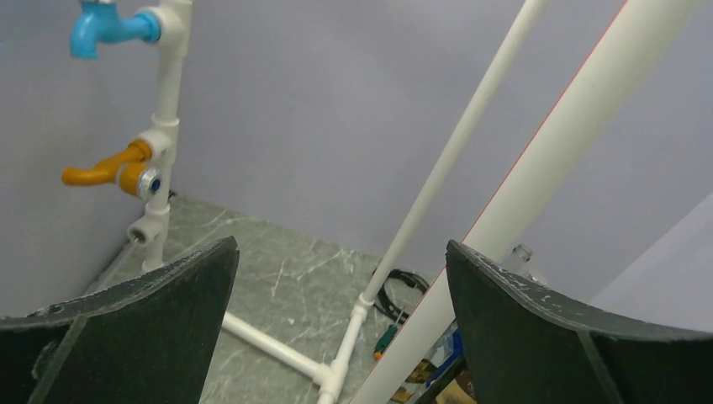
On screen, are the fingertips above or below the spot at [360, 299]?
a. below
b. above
b
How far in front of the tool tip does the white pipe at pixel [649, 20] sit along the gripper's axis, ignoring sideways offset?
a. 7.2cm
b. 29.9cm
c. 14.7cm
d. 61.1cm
a
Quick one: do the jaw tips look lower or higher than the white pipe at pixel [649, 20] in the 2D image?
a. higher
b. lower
b
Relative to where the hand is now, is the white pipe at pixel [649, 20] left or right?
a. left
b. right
b
